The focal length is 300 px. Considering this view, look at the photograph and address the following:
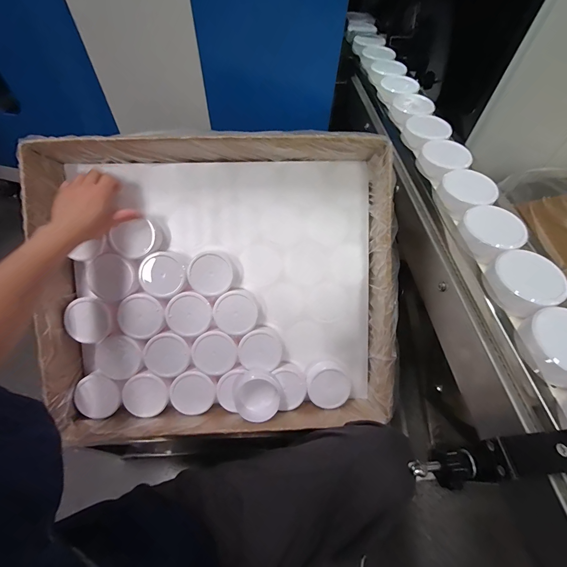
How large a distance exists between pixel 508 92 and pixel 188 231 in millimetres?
671

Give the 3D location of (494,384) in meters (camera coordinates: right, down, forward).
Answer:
(0.227, 0.109, 0.327)

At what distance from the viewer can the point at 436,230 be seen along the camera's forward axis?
0.429 m

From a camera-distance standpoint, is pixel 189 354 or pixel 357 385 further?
pixel 357 385

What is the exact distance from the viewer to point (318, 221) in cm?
53.4

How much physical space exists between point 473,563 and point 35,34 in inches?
71.99

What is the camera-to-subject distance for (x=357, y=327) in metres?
0.546

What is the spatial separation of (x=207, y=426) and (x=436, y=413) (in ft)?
2.045

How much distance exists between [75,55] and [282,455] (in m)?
1.377

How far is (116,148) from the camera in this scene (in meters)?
0.446

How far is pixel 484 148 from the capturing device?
67.0cm

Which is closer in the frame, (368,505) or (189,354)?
(368,505)

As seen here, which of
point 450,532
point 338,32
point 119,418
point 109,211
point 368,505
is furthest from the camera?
point 450,532

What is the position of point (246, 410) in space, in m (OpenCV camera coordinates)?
(-0.062, 0.214, 0.511)

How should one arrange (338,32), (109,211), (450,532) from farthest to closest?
1. (450,532)
2. (338,32)
3. (109,211)

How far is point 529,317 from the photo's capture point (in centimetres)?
33.4

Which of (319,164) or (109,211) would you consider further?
(319,164)

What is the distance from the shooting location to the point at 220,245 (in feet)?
1.759

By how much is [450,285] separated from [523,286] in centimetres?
7.4

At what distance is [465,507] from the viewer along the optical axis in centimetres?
77.0

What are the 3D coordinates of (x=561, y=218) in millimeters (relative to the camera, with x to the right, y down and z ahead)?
(433, -102, 472)

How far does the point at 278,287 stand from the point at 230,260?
0.322 ft

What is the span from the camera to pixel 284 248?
0.537 m
